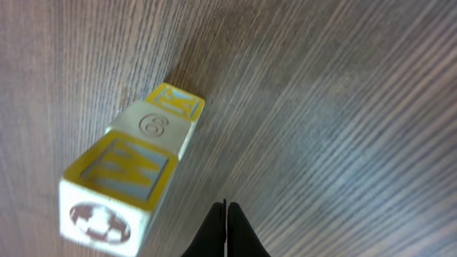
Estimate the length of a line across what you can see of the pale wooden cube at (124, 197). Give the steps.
True size ≈ 3.0 cm
Edge pixels: (65, 172), (157, 211)
Apparent size = √((157 − 65)² + (211 − 172)²) = 100 px
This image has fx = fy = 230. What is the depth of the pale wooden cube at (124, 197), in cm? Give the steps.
Depth = focal length × true size ÷ apparent size = 230 × 3.0 ÷ 100 = 6.9 cm
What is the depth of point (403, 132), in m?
0.141
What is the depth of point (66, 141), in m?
0.184
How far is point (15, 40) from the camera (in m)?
0.145
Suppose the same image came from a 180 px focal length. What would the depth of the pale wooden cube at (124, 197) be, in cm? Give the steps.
Depth = focal length × true size ÷ apparent size = 180 × 3.0 ÷ 100 = 5.4 cm
